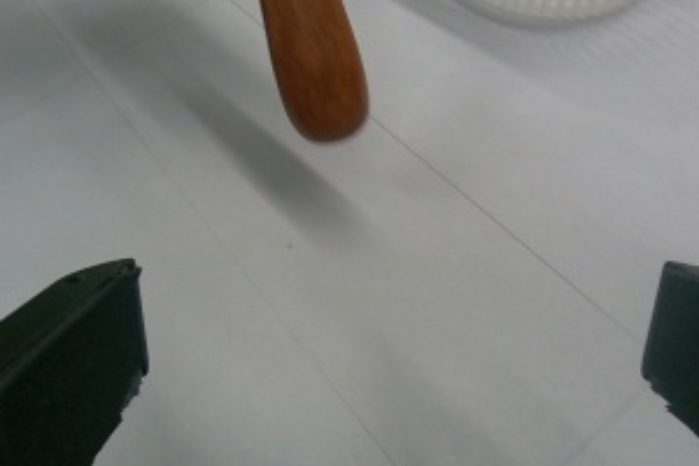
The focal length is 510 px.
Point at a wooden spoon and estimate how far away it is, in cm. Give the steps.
Position in the image: (318, 66)
Endpoints: (274, 62), (355, 41)
Apparent span = sqrt((355 - 274)**2 + (62 - 41)**2) = 84 px
Physical span ~ 2.7 cm
Distance from the camera = focal length * physical span / apparent span = 510 * 2.7 / 84 = 16.4 cm
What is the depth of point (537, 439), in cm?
16.7
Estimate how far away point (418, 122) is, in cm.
23.7
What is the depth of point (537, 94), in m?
0.234
